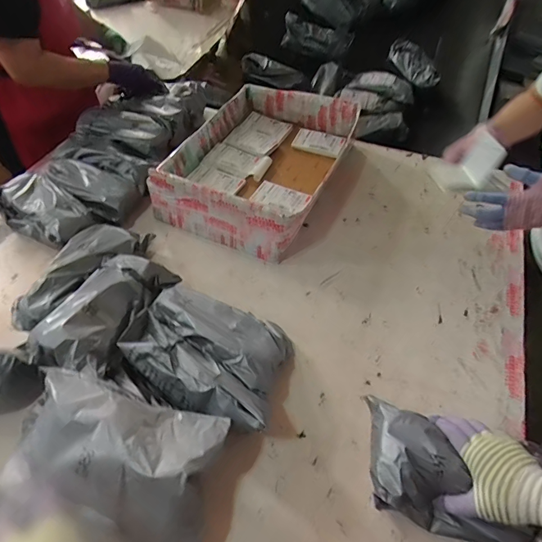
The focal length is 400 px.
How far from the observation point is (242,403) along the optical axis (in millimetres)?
532

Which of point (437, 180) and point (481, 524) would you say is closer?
point (481, 524)

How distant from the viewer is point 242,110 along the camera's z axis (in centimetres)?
113.1

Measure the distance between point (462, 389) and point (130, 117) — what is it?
38.57 inches

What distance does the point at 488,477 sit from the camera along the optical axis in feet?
1.661

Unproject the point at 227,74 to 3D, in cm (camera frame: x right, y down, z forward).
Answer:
(-16.4, -74.9, 151.1)

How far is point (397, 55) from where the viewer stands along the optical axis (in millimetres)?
1396

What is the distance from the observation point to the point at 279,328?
0.727 meters

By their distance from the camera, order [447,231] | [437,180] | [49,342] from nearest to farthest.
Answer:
[49,342], [437,180], [447,231]

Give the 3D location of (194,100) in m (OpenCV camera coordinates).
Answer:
(-0.221, -0.490, 1.143)

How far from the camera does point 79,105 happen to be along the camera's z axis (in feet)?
3.807

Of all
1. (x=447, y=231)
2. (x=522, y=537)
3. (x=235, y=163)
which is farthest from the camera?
(x=235, y=163)

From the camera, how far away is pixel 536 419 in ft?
4.128

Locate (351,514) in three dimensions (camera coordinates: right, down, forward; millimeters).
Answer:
(115, 348, 565)

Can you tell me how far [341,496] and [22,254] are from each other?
2.595 ft

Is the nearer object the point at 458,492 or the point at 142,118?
the point at 458,492

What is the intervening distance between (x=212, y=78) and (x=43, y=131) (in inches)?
26.59

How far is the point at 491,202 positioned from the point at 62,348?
0.736 meters

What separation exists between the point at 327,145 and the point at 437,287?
47.0 cm

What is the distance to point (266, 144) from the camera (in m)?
1.041

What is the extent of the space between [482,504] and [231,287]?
534 millimetres

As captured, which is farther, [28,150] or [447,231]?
[28,150]

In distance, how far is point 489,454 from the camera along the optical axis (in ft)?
1.721
